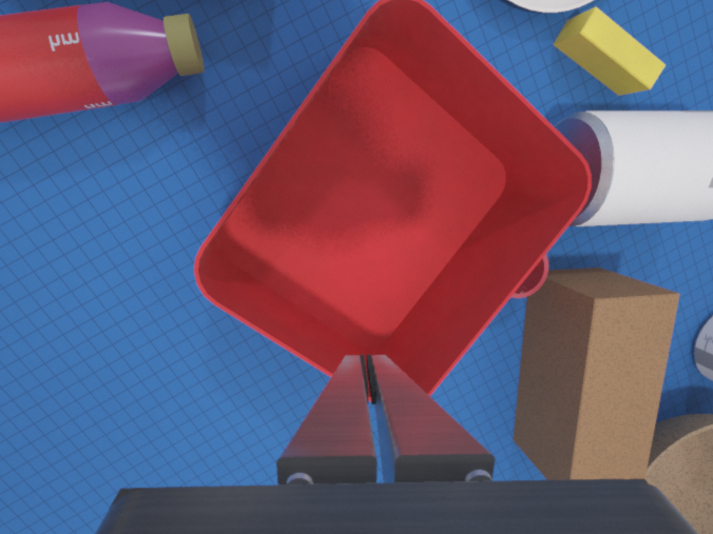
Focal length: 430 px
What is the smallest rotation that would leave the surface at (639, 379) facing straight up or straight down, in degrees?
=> 0 deg
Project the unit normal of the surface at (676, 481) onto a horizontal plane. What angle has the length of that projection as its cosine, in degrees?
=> 90 deg
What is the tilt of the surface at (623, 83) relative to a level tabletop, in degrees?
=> 90 deg
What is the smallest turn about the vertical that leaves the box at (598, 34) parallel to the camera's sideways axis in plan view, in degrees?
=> 30 deg
